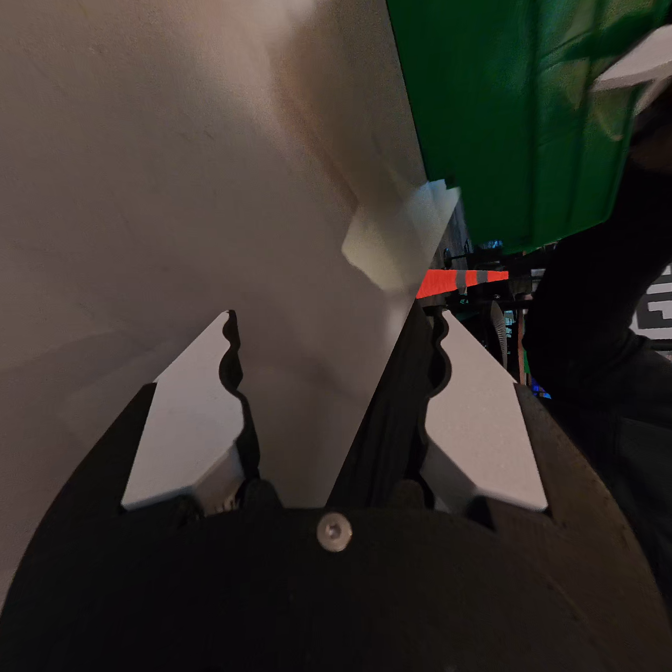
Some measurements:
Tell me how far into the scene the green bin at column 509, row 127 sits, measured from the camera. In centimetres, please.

about 18.8 cm

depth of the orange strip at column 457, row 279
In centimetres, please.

about 177.5 cm

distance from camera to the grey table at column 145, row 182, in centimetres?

about 13.0 cm

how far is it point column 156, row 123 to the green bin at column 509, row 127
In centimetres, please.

about 21.2 cm

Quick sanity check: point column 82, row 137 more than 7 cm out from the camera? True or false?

true

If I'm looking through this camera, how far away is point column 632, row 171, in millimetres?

about 243 mm

